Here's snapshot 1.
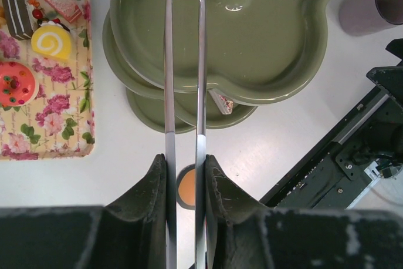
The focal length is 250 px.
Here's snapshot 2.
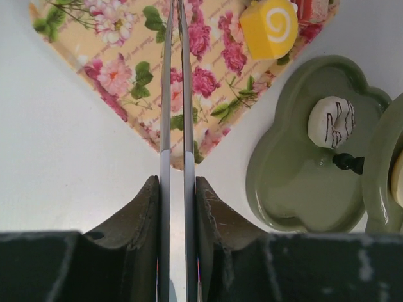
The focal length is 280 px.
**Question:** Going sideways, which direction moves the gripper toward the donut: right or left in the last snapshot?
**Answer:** Right.

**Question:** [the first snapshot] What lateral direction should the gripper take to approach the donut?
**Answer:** Left.

